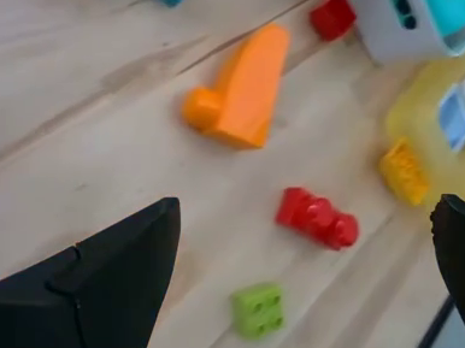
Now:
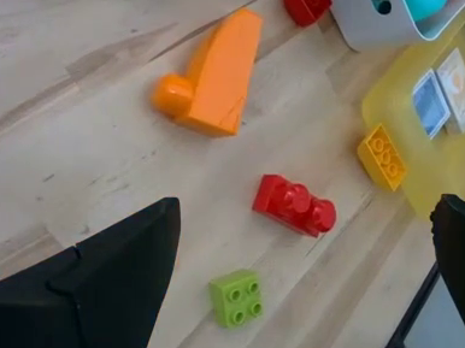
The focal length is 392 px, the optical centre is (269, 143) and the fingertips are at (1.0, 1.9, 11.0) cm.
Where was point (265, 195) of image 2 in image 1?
[289, 208]
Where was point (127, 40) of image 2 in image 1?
[158, 53]
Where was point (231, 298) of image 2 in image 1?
[253, 311]
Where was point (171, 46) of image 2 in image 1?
[200, 59]
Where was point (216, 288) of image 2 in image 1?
[238, 300]
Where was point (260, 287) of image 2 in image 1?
[282, 300]
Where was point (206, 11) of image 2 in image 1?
[234, 25]
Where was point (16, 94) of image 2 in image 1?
[53, 105]
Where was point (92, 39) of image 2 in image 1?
[125, 52]
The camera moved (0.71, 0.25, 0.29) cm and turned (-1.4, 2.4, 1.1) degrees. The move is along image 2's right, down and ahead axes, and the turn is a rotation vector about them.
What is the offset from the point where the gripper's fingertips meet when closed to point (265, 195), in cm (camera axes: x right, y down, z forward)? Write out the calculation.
Match in image 1: (289, 208)
Lens distortion: small
With the camera's turn undone = (289, 208) rotated by (1.4, -2.4, -1.1) degrees = (274, 198)
Parallax in x = 274 - 265 = 9 px, too small to triangulate
Depth ≈ 31.1 cm
Right of the camera = (x - centre x) * depth / focal length = (265 - 269) * 31.1 / 392 = -0.3 cm
Down from the camera = (y - centre y) * depth / focal length = (195 - 143) * 31.1 / 392 = 4.1 cm
Offset = (right, down, depth) - fingertips = (-0.3, 4.1, 31.1) - (1.0, 1.9, 11.0) = (-1.3, 2.2, 20.1) cm
Would closing now pinch that exact spot? no
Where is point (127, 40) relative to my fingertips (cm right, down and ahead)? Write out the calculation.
Match in image 1: (158, 53)
Lens distortion: small, but the shift is too small to rely on once the turn is undone
Depth ≈ 26.6 cm
Right of the camera = (x - centre x) * depth / focal length = (127 - 269) * 26.6 / 392 = -9.6 cm
Down from the camera = (y - centre y) * depth / focal length = (40 - 143) * 26.6 / 392 = -7.0 cm
Offset = (right, down, depth) - fingertips = (-9.6, -7.0, 26.6) - (1.0, 1.9, 11.0) = (-10.6, -8.9, 15.6) cm
Would closing now pinch that exact spot? no
